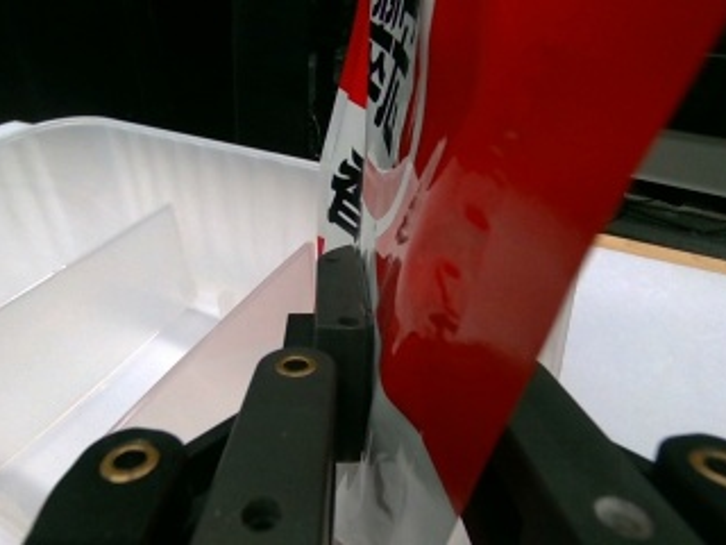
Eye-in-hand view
The range from the camera to point <300, 35> is 1.607 m.
The depth of the glossy red packet at <486, 228> is 0.049 m.
The camera sees point <157, 166> at a depth of 0.232 m.
distance from the glossy red packet at <486, 228> to point <284, 210> is roughly 0.180 m
Taking depth into account, point <300, 35> and point <277, 55> are 0.103 m apart.
From the viewpoint of this photo, point <636, 101> is 0.034 m away.
From the viewpoint of this photo, point <282, 316> is 0.196 m away.
Of the two, point <284, 210> and point <277, 55>, the one nearest the camera is point <284, 210>.
